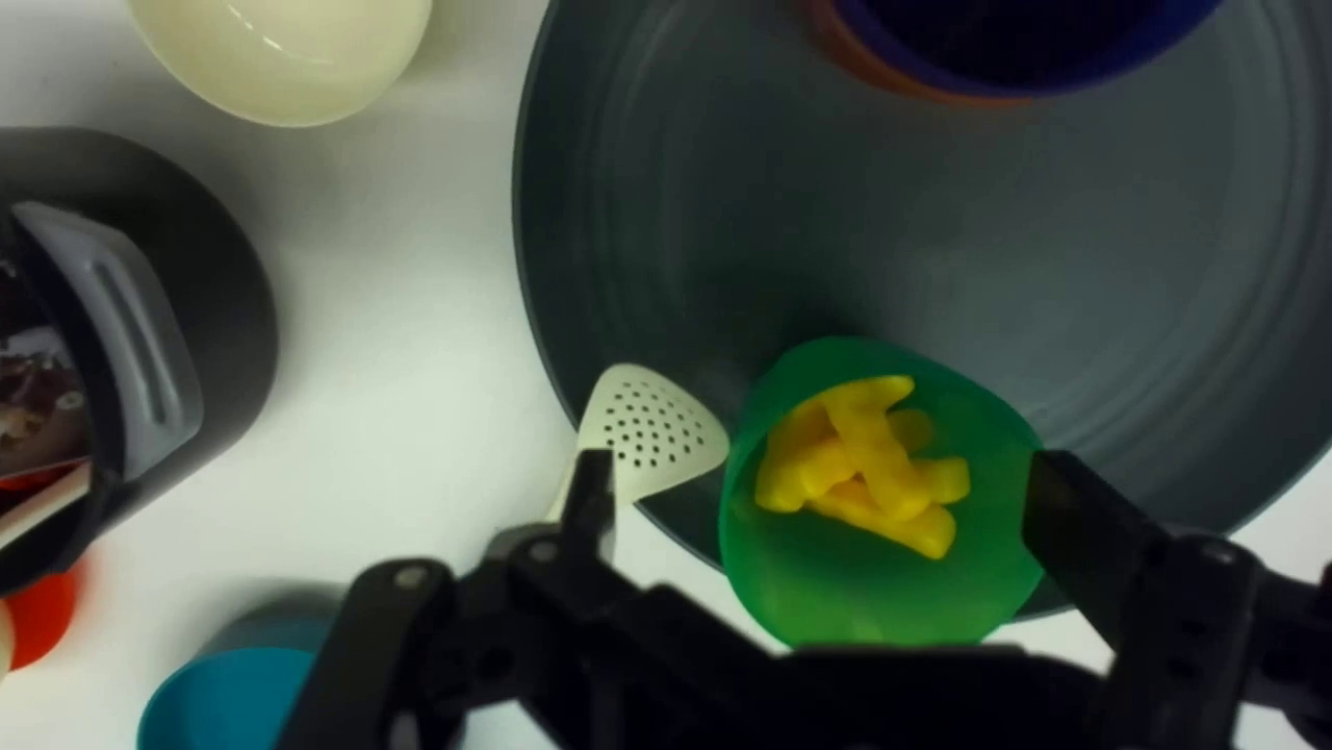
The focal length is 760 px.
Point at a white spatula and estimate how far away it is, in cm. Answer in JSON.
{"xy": [649, 433], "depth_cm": 20.8}
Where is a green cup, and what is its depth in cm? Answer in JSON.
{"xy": [886, 603], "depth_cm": 20.9}
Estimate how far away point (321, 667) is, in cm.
9.1
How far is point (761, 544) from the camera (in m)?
0.212
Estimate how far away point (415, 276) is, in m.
0.249
